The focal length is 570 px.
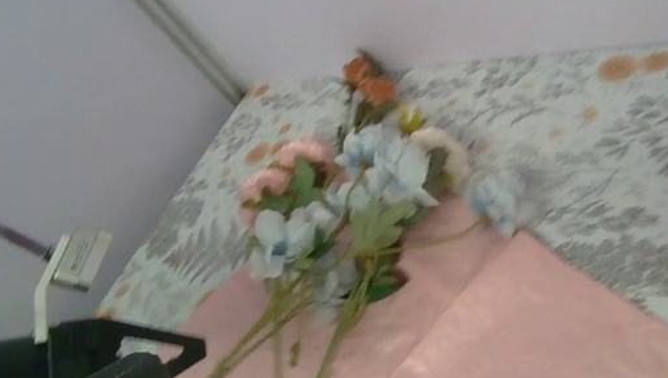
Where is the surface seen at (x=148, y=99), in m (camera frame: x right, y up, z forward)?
(-0.270, 0.134, 0.884)

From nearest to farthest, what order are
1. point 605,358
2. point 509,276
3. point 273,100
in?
point 605,358 → point 509,276 → point 273,100

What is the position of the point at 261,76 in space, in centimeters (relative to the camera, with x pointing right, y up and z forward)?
(-11.3, 18.3, 94.1)

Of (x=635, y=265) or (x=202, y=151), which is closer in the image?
(x=635, y=265)

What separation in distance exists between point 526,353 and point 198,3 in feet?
2.23

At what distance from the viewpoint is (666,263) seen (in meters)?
0.41

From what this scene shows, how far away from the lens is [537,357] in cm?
42.2

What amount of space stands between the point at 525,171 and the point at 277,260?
25.6 centimetres

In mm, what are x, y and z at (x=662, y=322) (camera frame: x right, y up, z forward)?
(241, -99, 384)

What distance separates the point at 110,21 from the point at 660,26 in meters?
0.72

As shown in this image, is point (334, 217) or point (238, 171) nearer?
point (334, 217)

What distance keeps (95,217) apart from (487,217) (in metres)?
0.56

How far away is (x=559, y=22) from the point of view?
0.59 m

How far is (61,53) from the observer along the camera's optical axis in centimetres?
79.5

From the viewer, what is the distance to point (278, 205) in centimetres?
64.3

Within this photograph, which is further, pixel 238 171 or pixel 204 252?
pixel 238 171

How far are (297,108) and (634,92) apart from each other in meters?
0.48

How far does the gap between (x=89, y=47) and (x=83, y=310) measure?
355 mm

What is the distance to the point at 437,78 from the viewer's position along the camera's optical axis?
71.4cm

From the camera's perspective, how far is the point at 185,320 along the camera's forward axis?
26.93 inches

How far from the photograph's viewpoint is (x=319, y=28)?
780 millimetres

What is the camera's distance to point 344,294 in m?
0.56

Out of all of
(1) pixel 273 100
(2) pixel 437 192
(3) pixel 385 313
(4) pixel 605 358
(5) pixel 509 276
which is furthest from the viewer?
(1) pixel 273 100
